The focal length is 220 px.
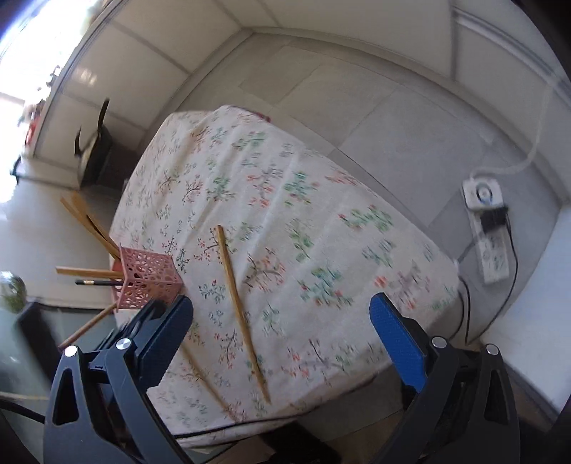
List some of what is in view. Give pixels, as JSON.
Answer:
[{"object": "power strip", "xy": [494, 257]}]

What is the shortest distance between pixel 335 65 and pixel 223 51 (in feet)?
2.491

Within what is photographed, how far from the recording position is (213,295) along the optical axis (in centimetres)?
28.4

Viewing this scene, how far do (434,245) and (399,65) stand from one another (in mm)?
643

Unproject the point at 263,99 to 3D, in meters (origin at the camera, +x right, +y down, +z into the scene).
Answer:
(-0.068, -0.502, 0.693)

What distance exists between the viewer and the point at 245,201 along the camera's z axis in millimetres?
282

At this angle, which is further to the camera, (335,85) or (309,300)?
(335,85)

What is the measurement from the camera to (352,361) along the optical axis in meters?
0.183

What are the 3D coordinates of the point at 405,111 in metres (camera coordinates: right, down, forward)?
(0.323, -0.326, 0.440)

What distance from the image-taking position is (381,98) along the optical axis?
47.8 centimetres

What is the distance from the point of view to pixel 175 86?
2.956 feet

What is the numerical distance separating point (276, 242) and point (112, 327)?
0.622 m

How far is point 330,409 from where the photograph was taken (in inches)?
16.04

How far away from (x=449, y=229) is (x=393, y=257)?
310mm

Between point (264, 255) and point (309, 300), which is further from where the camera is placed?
point (264, 255)

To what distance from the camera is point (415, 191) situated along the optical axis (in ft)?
1.359

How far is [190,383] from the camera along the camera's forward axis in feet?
0.942

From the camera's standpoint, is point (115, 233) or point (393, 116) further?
point (115, 233)
